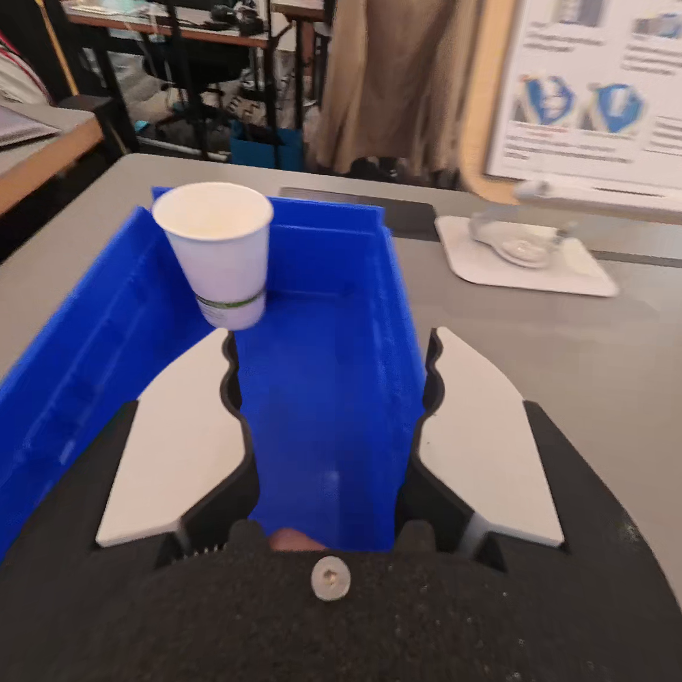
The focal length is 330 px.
Prompt: Is the point at x=404, y=54 more in the foreground than the point at x=4, y=222? Yes or no?
Response: no

Prompt: Tell me the distance from the camera to the point at x=168, y=343.
Response: The camera is 30.4 centimeters from the point at x=168, y=343.

Prompt: quick q: the point at x=158, y=229 under 55 centimeters from the cam? Yes or no?
Response: yes

Prompt: What's the range from the camera to the point at x=348, y=534?
Response: The camera is 21.7 centimeters from the point at x=348, y=534.

